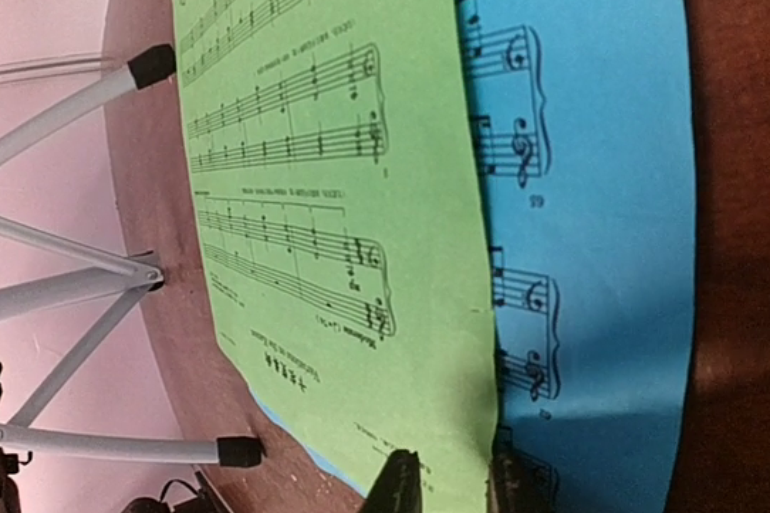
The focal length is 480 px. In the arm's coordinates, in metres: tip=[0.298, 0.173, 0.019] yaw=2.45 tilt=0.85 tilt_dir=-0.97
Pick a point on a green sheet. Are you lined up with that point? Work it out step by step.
Green sheet: pixel (335, 193)
Going straight down, the gripper lands at: (475, 456)
Error right in the image ≈ -0.044 m
Error up in the image ≈ 0.053 m
Image right, in the arm's axes = (cos(yaw), sin(yaw)) = (cos(2.45), sin(2.45)) = (-0.770, 0.638)
Image up, in the arm's axes = (-sin(yaw), cos(yaw)) = (-0.638, -0.770)
Move = error right * image right + error up * image up = -0.044 * (-0.770, 0.638) + 0.053 * (-0.638, -0.770) = (0.000, -0.069) m
New position = tip + move = (0.298, 0.173) + (0.000, -0.069) = (0.298, 0.104) m
Distance to move = sqrt(0.000^2 + (-0.069)^2) = 0.069 m
Lined up (within 0.02 m)? 0.069 >= 0.02, so no
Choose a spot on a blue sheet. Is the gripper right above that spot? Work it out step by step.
Blue sheet: pixel (573, 16)
Going straight down, the gripper lands at: (475, 456)
Error right in the image ≈ 0.022 m
Error up in the image ≈ 0.085 m
Image right, in the arm's axes = (cos(yaw), sin(yaw)) = (cos(2.45), sin(2.45)) = (-0.770, 0.638)
Image up, in the arm's axes = (-sin(yaw), cos(yaw)) = (-0.638, -0.770)
Move = error right * image right + error up * image up = 0.022 * (-0.770, 0.638) + 0.085 * (-0.638, -0.770) = (-0.071, -0.051) m
New position = tip + move = (0.298, 0.173) + (-0.071, -0.051) = (0.227, 0.122) m
Distance to move = sqrt((-0.071)^2 + (-0.051)^2) = 0.087 m
Lined up (within 0.02 m)? 0.087 >= 0.02, so no
